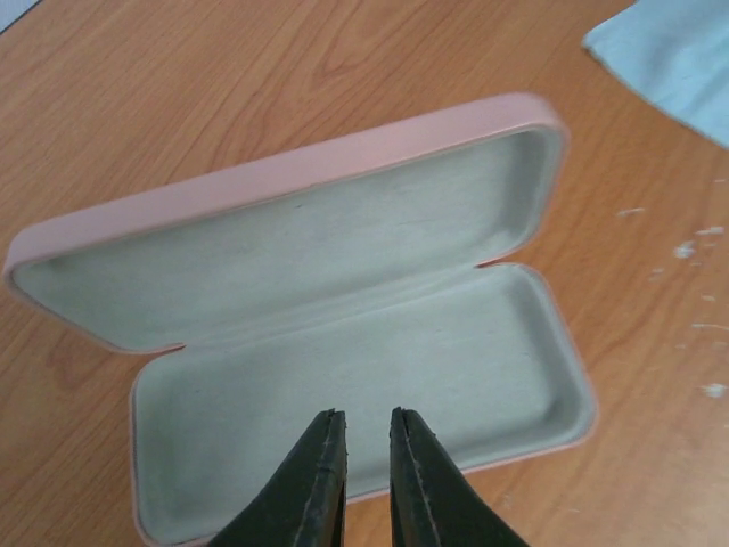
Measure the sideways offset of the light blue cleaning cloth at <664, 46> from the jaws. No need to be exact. 15 cm to the right
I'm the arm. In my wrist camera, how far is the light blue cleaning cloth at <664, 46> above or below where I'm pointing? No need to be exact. 8 cm up
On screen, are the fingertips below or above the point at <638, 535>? above
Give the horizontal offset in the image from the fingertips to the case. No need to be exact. 2 cm to the left
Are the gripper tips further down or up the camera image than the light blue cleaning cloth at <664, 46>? down
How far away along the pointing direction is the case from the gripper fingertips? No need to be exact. 8 cm
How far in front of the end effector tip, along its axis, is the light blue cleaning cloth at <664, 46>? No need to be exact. 18 cm
